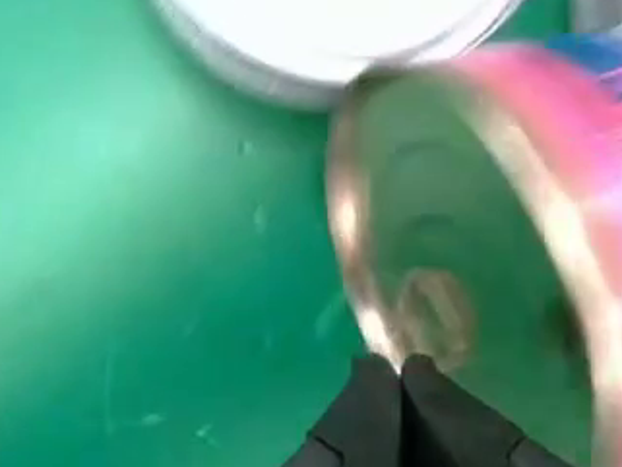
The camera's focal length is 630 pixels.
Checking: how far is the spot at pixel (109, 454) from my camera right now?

~137mm.

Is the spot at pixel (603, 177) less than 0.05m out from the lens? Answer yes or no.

No.

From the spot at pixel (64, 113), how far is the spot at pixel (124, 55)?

~18mm.

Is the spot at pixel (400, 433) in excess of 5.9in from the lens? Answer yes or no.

No.

